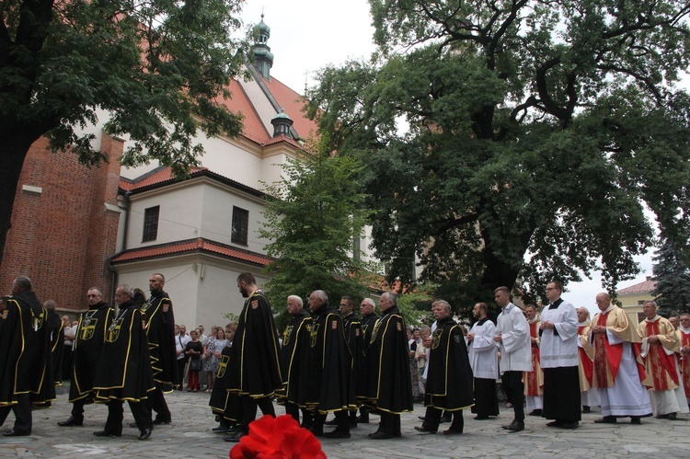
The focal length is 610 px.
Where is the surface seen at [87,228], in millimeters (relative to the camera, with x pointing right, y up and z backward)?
(-10591, 38, -25188)

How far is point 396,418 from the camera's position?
25.9 feet

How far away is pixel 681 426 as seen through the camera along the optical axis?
9.34 m

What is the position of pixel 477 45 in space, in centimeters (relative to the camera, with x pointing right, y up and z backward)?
(527, 729, -2423)

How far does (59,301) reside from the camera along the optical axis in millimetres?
23641

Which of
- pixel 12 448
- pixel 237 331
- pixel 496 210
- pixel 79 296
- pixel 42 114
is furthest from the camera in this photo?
pixel 79 296

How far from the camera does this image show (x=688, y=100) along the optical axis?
20.9 m

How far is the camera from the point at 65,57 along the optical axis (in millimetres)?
11180

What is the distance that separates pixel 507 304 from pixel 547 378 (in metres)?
1.18

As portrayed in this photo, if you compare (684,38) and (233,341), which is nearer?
(233,341)

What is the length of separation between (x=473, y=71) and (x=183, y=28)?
35.4 feet

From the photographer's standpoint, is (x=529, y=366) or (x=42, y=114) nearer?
(x=529, y=366)

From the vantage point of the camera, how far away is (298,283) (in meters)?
19.2

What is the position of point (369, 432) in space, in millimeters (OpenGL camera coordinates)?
(340, -2831, -8516)

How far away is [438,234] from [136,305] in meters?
17.1

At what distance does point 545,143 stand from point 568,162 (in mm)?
1131

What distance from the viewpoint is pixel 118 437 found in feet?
24.1

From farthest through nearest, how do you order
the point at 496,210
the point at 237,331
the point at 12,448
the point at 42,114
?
the point at 496,210 > the point at 42,114 > the point at 237,331 > the point at 12,448

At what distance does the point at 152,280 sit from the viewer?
28.9 ft

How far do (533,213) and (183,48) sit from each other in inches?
463

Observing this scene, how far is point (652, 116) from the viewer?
826 inches

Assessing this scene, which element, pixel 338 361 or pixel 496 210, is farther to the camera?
pixel 496 210

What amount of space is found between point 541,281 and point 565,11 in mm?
10517
